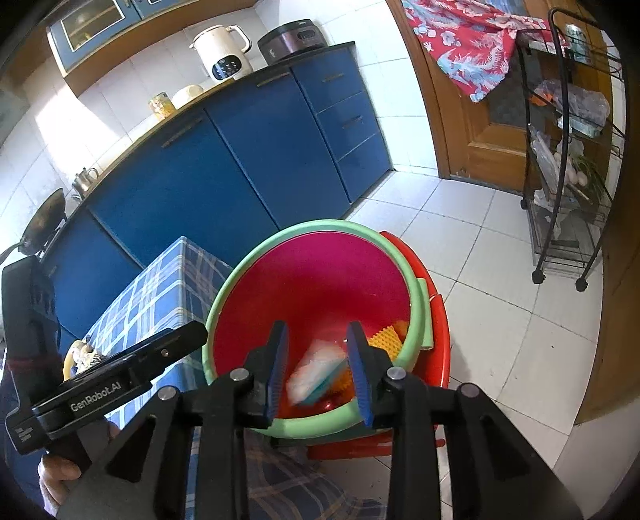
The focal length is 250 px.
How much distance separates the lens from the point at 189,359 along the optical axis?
0.230 metres

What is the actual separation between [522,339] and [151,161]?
3.959 feet

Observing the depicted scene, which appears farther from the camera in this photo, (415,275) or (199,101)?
(199,101)

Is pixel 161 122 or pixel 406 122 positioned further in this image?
pixel 406 122

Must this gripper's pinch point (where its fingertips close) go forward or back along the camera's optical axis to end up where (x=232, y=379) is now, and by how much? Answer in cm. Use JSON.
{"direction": "back", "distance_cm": 5.6}

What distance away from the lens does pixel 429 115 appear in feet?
2.876

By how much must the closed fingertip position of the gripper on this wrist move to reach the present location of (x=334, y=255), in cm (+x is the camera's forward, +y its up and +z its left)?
(20.0, 4.8, -2.0)

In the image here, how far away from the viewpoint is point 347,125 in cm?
98.9

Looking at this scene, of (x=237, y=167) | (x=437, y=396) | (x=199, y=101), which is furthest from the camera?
(x=237, y=167)

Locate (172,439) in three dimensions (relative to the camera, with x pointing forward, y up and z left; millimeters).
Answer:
(48, -51, 42)

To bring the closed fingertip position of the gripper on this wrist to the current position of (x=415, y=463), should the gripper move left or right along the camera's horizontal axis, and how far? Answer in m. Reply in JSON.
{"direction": "right", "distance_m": 0.022}

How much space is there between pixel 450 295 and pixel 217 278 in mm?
686

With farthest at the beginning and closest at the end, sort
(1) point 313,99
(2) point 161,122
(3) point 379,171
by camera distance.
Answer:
(3) point 379,171 > (1) point 313,99 > (2) point 161,122

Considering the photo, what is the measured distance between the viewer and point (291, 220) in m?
0.979

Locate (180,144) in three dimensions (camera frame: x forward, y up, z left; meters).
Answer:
(0.593, 0.365, 0.418)

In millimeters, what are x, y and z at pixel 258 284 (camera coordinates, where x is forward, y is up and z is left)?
(334, -28, 84)

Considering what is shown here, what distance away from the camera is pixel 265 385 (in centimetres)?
7.6

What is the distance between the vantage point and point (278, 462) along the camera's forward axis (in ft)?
0.807

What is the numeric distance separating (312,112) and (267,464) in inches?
41.83

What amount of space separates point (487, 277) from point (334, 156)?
78.9cm

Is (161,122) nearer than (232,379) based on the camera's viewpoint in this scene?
No

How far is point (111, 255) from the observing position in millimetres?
553

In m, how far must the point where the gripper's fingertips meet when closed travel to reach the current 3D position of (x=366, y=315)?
0.280

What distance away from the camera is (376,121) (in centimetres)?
109.8

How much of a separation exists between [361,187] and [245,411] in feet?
4.029

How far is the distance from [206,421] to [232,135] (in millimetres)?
832

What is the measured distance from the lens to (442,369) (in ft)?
0.590
